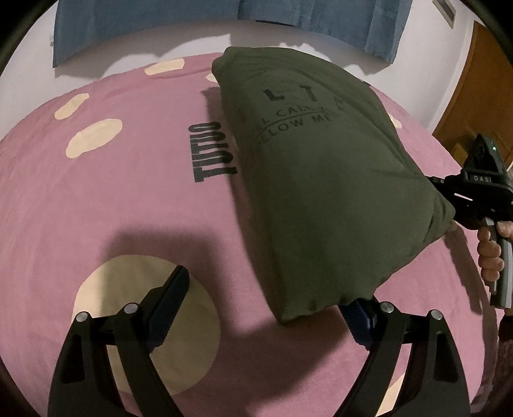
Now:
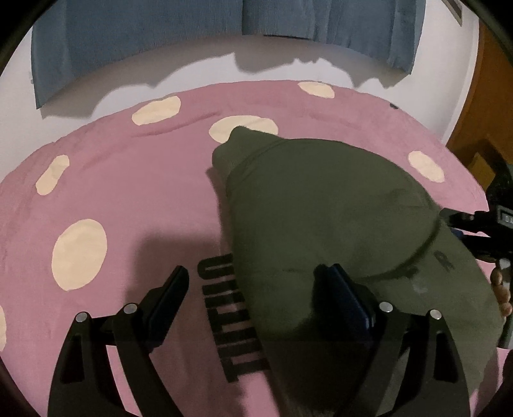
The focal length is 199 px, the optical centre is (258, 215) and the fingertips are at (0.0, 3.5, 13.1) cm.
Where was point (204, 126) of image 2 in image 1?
[204, 75]
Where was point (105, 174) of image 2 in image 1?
[123, 98]
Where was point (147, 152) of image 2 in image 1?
[158, 86]
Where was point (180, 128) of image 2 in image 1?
[185, 75]
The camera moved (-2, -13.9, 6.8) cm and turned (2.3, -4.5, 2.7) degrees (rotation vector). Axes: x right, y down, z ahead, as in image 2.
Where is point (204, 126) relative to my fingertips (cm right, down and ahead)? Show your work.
Same point in image 1: (204, 75)
Lens distortion: too large to triangulate
Depth ≈ 28.7 cm
Right of the camera ≈ -8.6 cm
Down from the camera ≈ -14.1 cm
Offset = (right, down, depth) − fingertips = (-8.6, -14.1, 28.7) − (0.0, 3.5, 13.1) = (-8.6, -17.6, 15.6) cm
Would the fingertips close on that exact spot? no
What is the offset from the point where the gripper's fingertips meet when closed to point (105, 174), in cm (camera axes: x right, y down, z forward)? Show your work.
Same point in image 1: (123, 98)
Lens distortion: too large to triangulate
Depth ≈ 22.1 cm
Right of the camera ≈ -22.3 cm
Down from the camera ≈ -6.0 cm
Offset = (right, down, depth) − fingertips = (-22.3, -6.0, 22.1) − (0.0, 3.5, 13.1) = (-22.3, -9.5, 9.0) cm
Would the fingertips close on that exact spot? no
